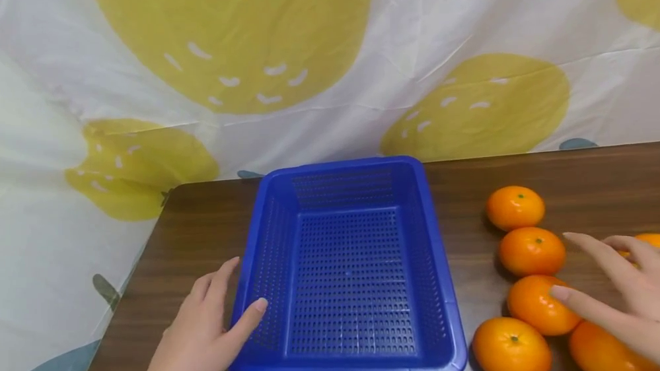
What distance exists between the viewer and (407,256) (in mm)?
536

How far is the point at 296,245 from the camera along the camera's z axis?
0.586 m

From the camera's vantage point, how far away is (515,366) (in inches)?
14.72

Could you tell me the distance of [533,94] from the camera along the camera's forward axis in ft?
1.774

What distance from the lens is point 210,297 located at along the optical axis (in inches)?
14.29

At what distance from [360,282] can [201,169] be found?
0.413 metres

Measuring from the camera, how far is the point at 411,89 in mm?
487

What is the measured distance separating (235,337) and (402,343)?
9.08 inches

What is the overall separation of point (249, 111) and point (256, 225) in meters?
0.199

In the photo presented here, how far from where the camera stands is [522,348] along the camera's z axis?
0.375 m

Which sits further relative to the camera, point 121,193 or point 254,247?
point 121,193

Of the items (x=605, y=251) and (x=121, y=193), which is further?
(x=121, y=193)

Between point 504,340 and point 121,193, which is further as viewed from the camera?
point 121,193

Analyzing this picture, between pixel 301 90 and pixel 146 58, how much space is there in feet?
0.712

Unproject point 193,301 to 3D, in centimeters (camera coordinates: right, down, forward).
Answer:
(-14.9, 14.0, 36.5)

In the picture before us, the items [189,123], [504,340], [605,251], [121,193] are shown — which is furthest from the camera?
[121,193]

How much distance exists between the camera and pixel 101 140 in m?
0.552

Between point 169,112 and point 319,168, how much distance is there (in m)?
0.263

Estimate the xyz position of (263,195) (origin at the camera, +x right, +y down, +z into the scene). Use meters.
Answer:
(-0.108, 0.017, 0.551)

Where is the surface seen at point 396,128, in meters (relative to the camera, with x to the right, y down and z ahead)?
(0.112, -0.107, 0.578)

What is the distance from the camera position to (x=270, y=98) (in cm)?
51.1

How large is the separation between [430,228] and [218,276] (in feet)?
0.912

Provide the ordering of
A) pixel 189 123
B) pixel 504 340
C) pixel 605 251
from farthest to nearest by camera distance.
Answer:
pixel 189 123 → pixel 504 340 → pixel 605 251
